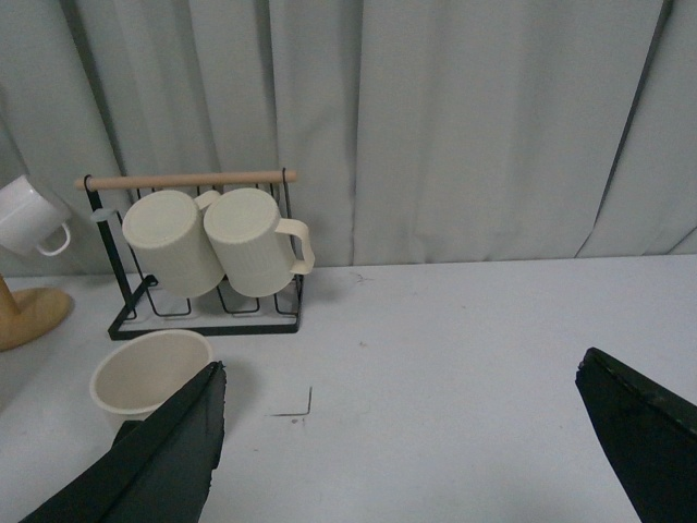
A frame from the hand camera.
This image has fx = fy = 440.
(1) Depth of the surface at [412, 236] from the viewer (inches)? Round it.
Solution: 24 in.
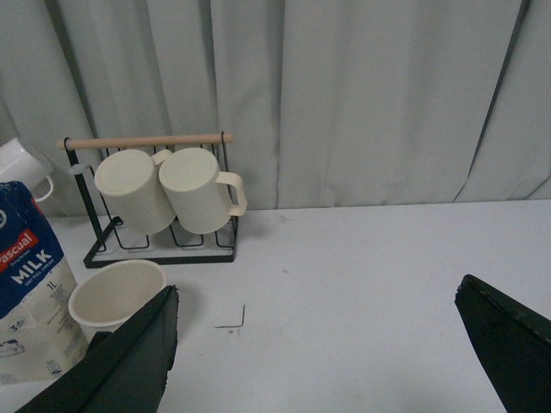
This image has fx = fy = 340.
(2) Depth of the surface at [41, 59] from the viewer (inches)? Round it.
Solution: 18 in.
